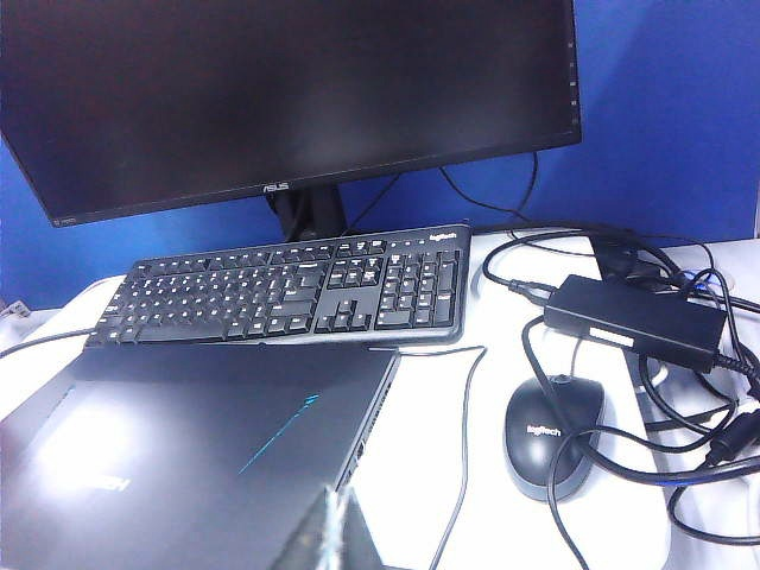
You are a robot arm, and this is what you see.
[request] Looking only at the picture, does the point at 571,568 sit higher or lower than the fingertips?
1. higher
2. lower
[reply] 2. lower
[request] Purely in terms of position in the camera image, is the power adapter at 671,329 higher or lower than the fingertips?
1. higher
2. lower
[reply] 1. higher
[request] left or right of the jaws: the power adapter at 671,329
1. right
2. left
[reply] 1. right
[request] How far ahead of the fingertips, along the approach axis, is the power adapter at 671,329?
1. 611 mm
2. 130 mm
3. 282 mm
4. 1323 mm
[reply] 3. 282 mm
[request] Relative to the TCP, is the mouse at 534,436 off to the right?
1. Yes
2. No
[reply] 1. Yes
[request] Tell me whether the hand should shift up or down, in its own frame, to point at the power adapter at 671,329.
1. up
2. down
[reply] 2. down
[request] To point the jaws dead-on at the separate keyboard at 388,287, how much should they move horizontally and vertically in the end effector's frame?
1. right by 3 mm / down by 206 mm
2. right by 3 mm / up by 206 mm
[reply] 1. right by 3 mm / down by 206 mm
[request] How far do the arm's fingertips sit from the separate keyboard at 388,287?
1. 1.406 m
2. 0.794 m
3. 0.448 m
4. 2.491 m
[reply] 3. 0.448 m
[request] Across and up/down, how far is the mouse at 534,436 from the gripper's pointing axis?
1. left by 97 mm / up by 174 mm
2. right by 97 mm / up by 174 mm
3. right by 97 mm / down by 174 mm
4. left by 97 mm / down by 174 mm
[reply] 3. right by 97 mm / down by 174 mm
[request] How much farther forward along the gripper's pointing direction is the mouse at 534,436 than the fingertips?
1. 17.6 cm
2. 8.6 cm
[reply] 1. 17.6 cm
